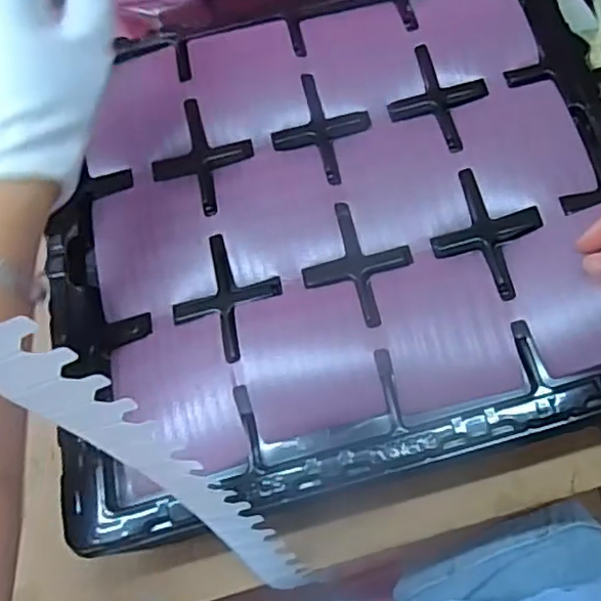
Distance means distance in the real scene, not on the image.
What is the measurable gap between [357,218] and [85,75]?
6.71 inches

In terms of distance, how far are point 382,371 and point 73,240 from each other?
0.217 meters

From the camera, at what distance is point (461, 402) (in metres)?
0.352

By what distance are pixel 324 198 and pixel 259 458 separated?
16.3 cm

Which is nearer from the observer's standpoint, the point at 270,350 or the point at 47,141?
the point at 47,141

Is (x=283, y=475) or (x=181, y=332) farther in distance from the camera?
(x=181, y=332)

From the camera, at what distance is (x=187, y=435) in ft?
1.199

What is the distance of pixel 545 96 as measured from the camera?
15.58 inches

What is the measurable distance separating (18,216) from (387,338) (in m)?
0.196

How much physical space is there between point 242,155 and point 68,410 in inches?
9.50

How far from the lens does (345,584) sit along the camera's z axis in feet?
2.070

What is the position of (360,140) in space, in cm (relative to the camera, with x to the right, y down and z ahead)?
(4.1, -10.7, 41.8)

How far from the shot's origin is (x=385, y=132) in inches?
16.46

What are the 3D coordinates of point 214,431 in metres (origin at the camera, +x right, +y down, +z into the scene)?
(-0.046, 0.072, 0.362)

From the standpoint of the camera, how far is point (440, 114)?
1.347 feet

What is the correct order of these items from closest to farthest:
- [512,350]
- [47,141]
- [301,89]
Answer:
[47,141], [512,350], [301,89]

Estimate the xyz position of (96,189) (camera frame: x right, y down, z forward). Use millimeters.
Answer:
(-134, -74, 440)

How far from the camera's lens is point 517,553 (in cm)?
50.2

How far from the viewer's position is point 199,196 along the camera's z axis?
422 mm

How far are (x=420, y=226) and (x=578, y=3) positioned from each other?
24.6 cm

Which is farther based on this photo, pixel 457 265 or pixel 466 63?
pixel 466 63

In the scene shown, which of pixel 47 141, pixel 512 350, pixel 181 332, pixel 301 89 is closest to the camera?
pixel 47 141

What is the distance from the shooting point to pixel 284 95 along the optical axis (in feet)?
1.430
